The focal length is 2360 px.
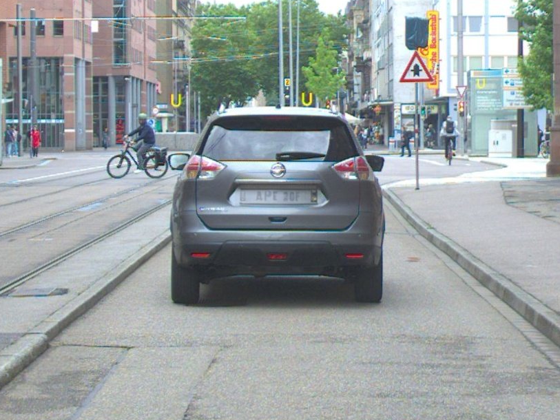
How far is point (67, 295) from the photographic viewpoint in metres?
20.5

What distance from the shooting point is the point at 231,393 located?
13543mm

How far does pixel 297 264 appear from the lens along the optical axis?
1903cm

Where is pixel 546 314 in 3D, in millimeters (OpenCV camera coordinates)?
(2122, 823, 18791)

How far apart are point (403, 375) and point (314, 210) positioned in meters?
4.60

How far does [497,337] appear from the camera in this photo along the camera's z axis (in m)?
17.4

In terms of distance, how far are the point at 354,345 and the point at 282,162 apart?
3034 mm

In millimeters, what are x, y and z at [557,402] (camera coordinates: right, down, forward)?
(1550, 1067, 13190)

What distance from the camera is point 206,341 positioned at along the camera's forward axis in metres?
16.8

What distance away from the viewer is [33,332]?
16.5 metres

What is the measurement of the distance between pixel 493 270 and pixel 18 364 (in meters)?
11.4

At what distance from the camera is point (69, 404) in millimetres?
13005

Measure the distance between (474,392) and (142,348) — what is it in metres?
3.44

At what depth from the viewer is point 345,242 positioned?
1909cm

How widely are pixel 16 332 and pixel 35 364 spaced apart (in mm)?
2097

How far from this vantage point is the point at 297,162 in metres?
19.1

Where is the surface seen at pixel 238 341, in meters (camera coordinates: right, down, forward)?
(-0.29, 0.93, 16.74)
